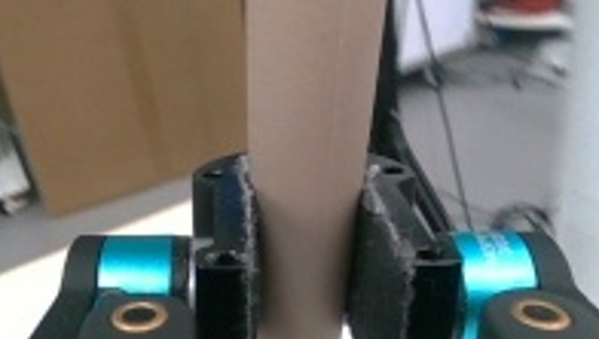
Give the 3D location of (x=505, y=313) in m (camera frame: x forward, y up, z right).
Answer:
(0.073, -0.015, 0.022)

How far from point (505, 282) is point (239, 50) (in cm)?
202.4

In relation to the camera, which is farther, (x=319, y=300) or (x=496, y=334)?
(x=319, y=300)

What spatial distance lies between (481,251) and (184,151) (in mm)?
2059

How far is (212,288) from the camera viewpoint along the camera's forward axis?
0.08m

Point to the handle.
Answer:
[322, 126]

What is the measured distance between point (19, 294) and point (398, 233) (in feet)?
2.09

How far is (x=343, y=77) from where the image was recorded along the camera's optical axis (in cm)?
8.2

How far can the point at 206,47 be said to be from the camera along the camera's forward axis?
2006 millimetres

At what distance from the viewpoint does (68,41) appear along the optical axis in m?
1.81

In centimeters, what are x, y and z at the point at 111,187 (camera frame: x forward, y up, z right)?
(203.7, -5.8, -59.4)

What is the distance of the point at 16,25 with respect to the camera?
1.73 m

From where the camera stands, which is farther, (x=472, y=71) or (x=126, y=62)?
(x=472, y=71)

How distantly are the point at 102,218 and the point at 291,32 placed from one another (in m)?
2.00

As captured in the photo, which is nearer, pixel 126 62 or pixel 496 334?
pixel 496 334

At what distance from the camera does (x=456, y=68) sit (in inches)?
104.88

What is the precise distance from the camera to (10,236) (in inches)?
75.86

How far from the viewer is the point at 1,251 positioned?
1.85 meters
